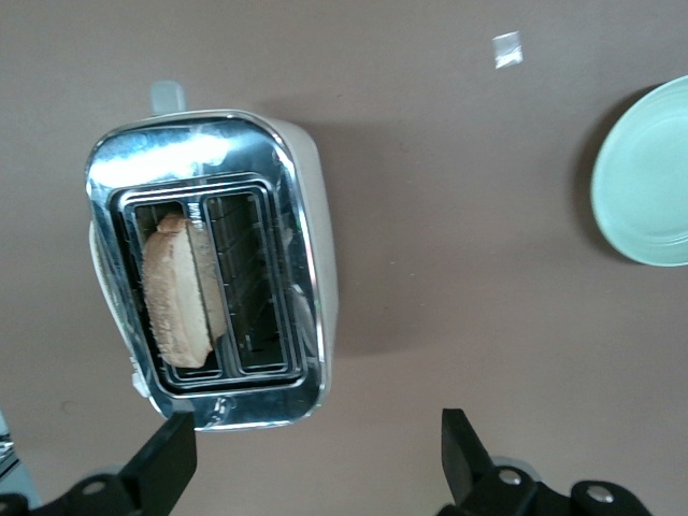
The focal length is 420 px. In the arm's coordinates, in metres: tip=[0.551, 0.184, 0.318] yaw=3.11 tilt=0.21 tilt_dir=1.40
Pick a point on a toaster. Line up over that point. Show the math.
Toaster: pixel (234, 176)
Spot straight below the gripper: (346, 232)
Offset right in the picture ~ -0.068 m
Offset up in the picture ~ 0.082 m
Picture right, in the arm's axes = (cos(yaw), sin(yaw)) = (cos(3.11), sin(3.11)) = (-1.000, 0.032)
Picture up, in the arm's axes = (-sin(yaw), cos(yaw)) = (-0.032, -1.000)
Move = offset right * picture right + offset up * picture up = -0.068 * (-1.000, 0.032) + 0.082 * (-0.032, -1.000) = (0.065, -0.084) m
Target = tip + move = (0.551, 0.184) + (0.065, -0.084) = (0.616, 0.100) m
Distance to move = sqrt(0.065**2 + (-0.084)**2) = 0.106 m
Lined up before moving (within 0.02 m)? 0.106 >= 0.02, so no
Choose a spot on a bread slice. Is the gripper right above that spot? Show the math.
Bread slice: pixel (185, 306)
Spot straight below the gripper: (346, 232)
Offset right in the picture ~ -0.098 m
Offset up in the picture ~ 0.003 m
Picture right, in the arm's axes = (cos(yaw), sin(yaw)) = (cos(3.11), sin(3.11)) = (-1.000, 0.032)
Picture up, in the arm's axes = (-sin(yaw), cos(yaw)) = (-0.032, -1.000)
Move = offset right * picture right + offset up * picture up = -0.098 * (-1.000, 0.032) + 0.003 * (-0.032, -1.000) = (0.098, -0.006) m
Target = tip + move = (0.551, 0.184) + (0.098, -0.006) = (0.649, 0.178) m
Distance to move = sqrt(0.098**2 + (-0.006)**2) = 0.098 m
Lined up (within 0.02 m)? 0.098 >= 0.02, so no
